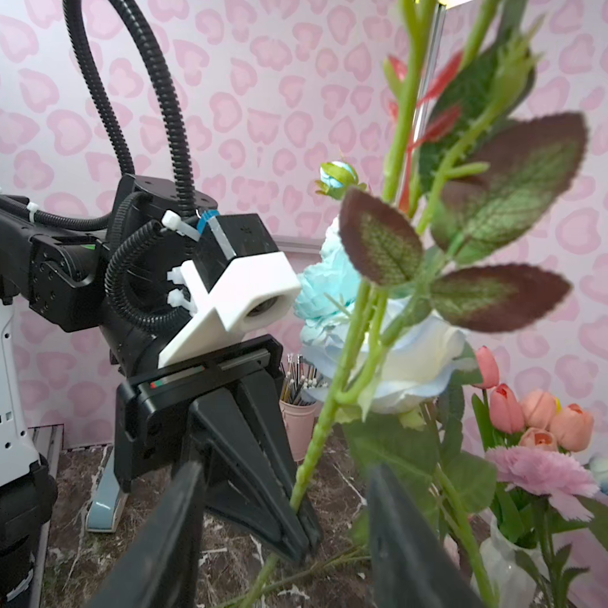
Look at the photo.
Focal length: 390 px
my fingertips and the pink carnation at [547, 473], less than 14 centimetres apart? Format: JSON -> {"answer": false}
